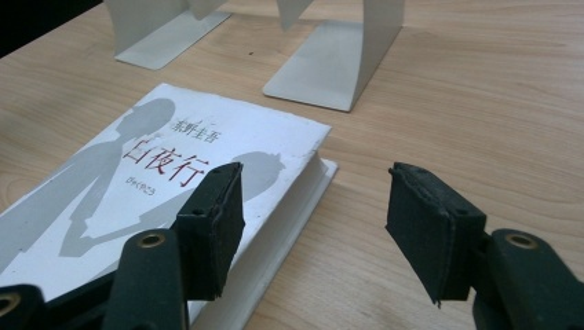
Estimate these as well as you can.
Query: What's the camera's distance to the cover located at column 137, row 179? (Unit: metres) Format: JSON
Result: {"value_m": 0.162}
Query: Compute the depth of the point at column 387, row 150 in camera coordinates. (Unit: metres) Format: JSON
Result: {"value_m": 0.195}
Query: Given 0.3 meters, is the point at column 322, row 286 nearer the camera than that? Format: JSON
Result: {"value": true}
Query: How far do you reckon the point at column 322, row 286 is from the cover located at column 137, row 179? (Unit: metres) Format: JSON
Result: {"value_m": 0.113}
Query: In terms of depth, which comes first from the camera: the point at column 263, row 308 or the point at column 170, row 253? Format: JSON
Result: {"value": "point at column 170, row 253"}
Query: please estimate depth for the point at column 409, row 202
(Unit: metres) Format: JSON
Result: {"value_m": 0.087}
